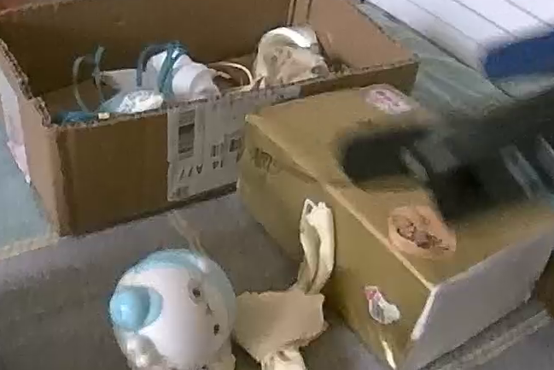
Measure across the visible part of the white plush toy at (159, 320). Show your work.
Actual size ≈ 4.5 cm
Edges: (111, 320), (233, 322)
Size in the image = √((233 - 111)² + (322 - 320)²) = 122 px
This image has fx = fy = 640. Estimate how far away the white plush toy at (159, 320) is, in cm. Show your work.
Distance from the camera = focal length × actual size / size in the image = 640 × 4.5 / 122 = 23.6 cm
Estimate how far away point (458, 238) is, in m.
0.238
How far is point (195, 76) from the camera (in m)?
0.355
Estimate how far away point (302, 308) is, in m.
0.259
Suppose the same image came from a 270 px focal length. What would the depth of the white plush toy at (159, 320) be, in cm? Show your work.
Distance from the camera = focal length × actual size / size in the image = 270 × 4.5 / 122 = 10.0 cm
